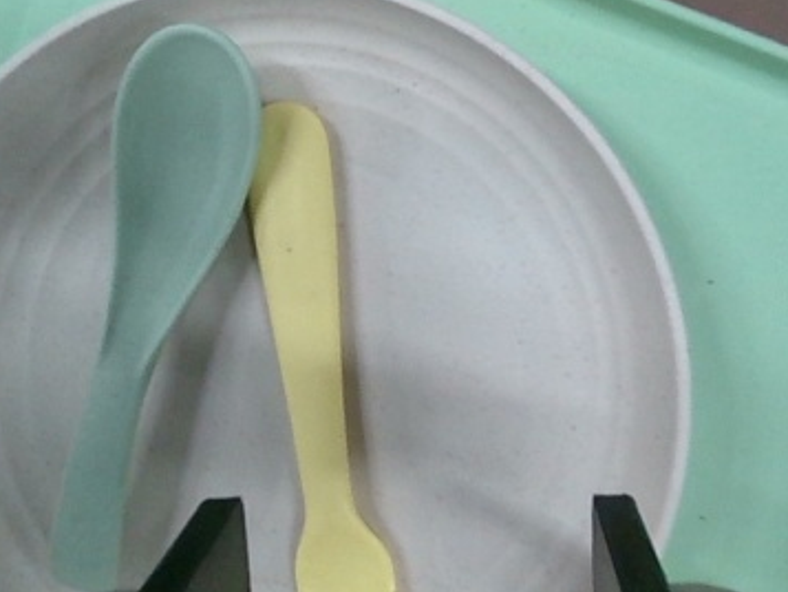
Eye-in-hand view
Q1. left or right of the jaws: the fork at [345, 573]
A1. left

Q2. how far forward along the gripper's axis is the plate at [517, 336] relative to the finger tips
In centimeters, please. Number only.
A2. 5.6

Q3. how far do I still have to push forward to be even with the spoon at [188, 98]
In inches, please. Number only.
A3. 1.9

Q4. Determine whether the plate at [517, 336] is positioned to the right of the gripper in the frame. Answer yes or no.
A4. yes

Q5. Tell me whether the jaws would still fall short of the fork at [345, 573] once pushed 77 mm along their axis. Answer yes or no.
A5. no

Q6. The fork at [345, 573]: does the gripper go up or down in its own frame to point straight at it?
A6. down

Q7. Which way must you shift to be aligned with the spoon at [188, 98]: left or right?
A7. left

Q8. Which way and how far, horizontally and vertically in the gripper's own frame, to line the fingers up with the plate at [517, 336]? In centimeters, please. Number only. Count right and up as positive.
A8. (2.2, 2.5)

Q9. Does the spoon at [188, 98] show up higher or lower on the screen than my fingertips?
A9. higher

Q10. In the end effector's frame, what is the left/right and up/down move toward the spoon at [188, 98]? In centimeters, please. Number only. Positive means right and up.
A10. (-5.7, 8.5)

